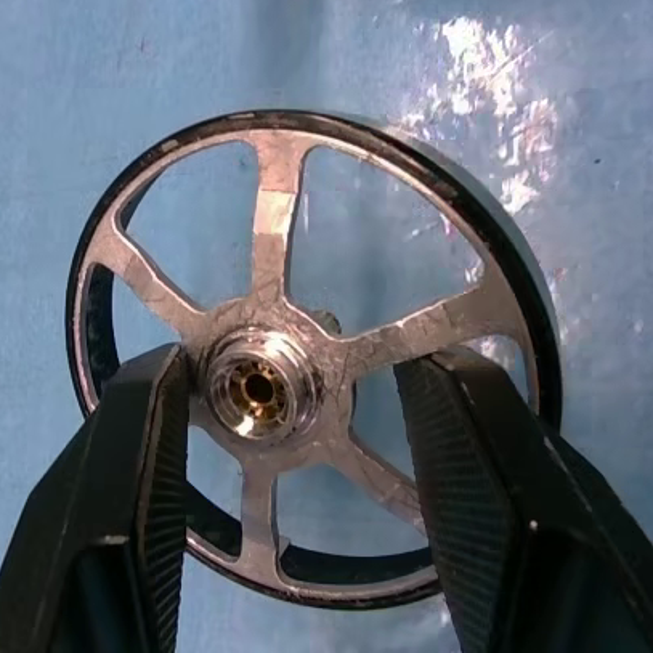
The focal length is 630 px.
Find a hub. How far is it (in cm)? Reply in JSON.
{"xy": [262, 395], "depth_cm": 10.0}
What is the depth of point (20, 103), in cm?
24.5
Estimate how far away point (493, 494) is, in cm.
6.8
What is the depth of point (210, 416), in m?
0.103
